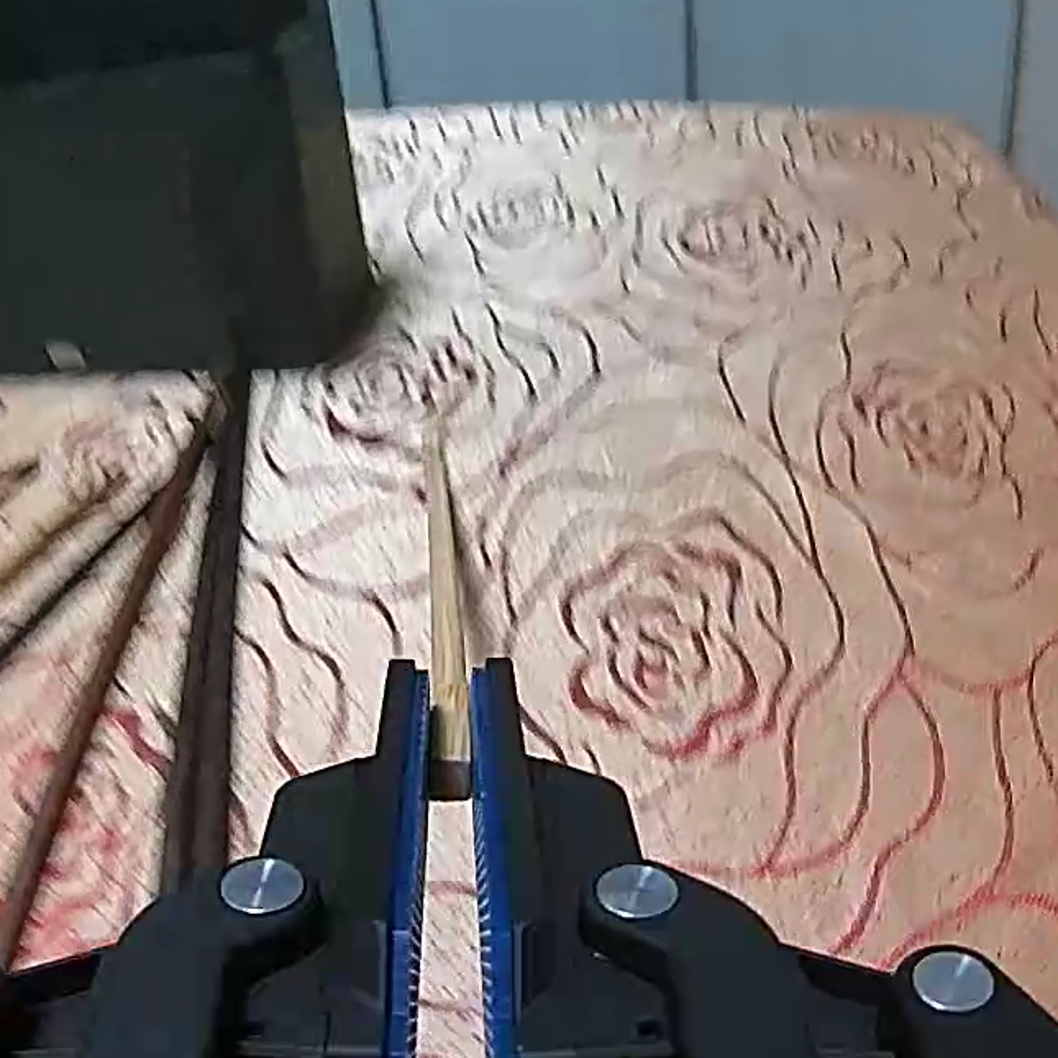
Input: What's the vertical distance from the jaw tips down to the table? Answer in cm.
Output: I'd estimate 7.3cm.
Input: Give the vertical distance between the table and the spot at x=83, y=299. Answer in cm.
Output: It's 3.3cm up.
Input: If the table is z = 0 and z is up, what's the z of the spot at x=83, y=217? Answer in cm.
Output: It's 6.6cm up.
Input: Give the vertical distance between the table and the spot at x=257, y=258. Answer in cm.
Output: It's 4.5cm up.
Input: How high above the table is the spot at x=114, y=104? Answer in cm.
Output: It's 10.5cm up.
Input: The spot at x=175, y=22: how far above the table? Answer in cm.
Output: Its height is 12.1cm.
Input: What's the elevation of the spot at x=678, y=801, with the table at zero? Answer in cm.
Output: Its height is 0.0cm.
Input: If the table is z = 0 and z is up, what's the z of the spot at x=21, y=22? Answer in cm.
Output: It's 13.2cm up.
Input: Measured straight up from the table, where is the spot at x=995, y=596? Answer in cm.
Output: It's 0.0cm up.
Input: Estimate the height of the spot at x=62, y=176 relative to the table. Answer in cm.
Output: It's 8.2cm up.
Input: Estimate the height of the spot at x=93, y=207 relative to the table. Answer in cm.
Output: Its height is 6.9cm.
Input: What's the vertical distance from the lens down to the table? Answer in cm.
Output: The camera is at 17.8cm.
